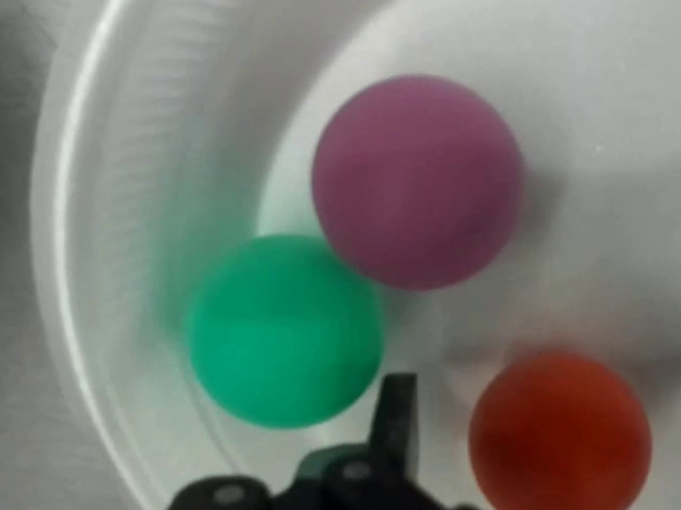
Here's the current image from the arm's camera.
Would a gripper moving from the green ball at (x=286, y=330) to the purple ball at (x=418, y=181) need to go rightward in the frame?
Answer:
yes
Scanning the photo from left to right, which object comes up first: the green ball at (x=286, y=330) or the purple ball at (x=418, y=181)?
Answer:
the green ball
